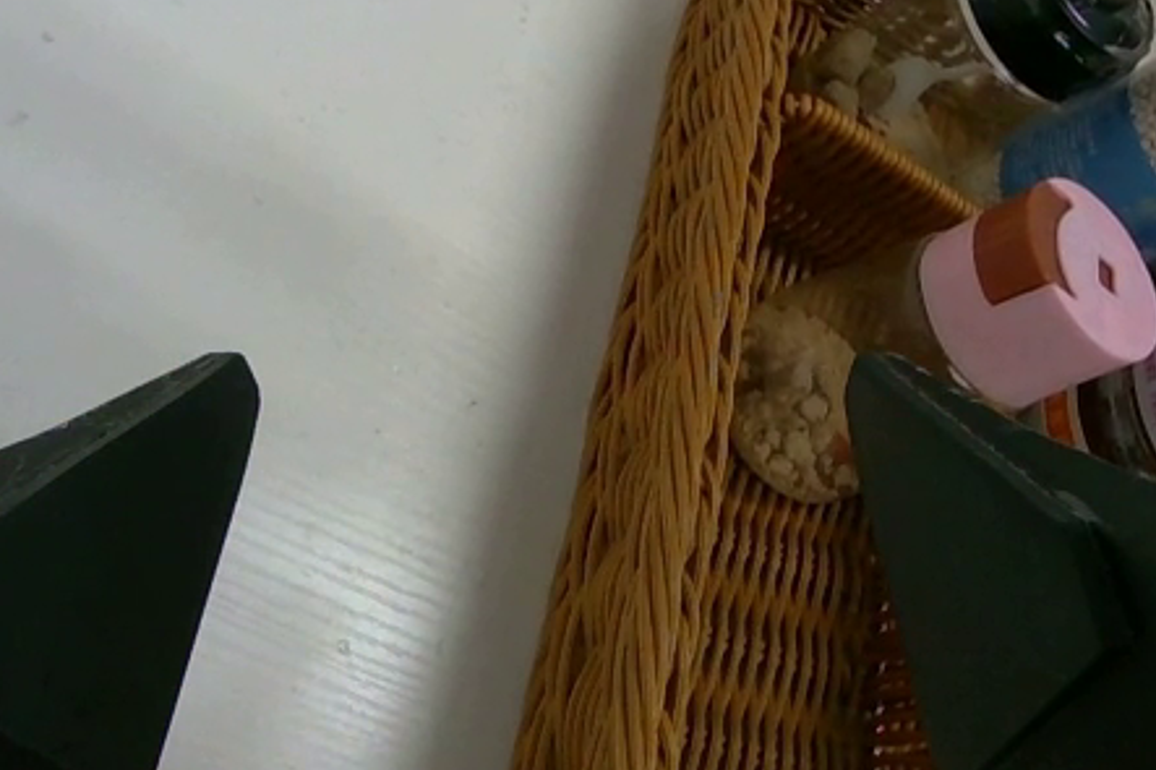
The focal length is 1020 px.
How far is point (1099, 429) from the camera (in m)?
0.27
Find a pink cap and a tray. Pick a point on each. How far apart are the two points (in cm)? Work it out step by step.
Pink cap: pixel (1042, 301), depth: about 22.2 cm
Tray: pixel (716, 713), depth: about 26.1 cm
Gap across the image: about 12.6 cm
Depth gap = 26.1 - 22.2 = 3.9 cm
Total distance = sqrt(gap across the image^2 + depth gap^2) = sqrt(12.6^2 + 3.9^2) = 13.2 cm
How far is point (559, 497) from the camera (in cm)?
27.0
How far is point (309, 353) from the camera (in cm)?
25.2
